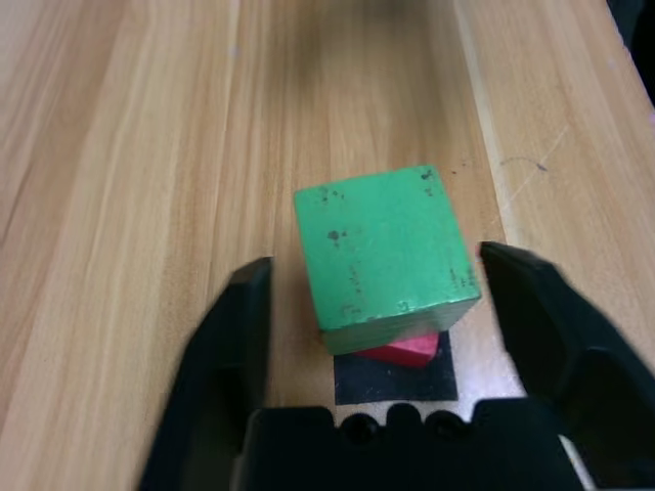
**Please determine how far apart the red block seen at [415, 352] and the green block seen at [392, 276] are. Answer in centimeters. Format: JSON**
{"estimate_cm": 4.5}

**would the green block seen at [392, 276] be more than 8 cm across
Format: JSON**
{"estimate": false}

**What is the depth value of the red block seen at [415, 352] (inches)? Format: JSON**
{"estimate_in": 5.6}

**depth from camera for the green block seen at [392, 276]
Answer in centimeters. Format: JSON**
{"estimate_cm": 10.9}

